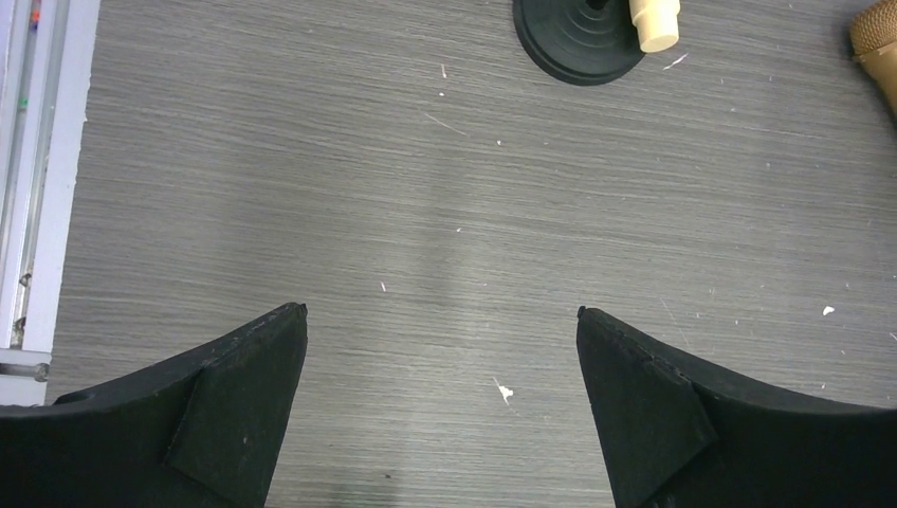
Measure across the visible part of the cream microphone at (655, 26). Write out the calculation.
Physical span ≈ 2.7 cm
Edge pixels: (635, 26), (677, 26)
Span in pixels = 677 - 635 = 42 px
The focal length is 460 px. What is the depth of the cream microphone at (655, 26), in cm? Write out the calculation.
Depth = focal length * physical span / span in pixels = 460 * 2.7 / 42 = 29.6 cm
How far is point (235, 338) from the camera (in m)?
0.109
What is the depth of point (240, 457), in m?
0.102
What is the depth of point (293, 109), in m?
0.328
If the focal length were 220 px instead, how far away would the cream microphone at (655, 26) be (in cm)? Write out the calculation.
Depth = focal length * physical span / span in pixels = 220 * 2.7 / 42 = 14.1 cm
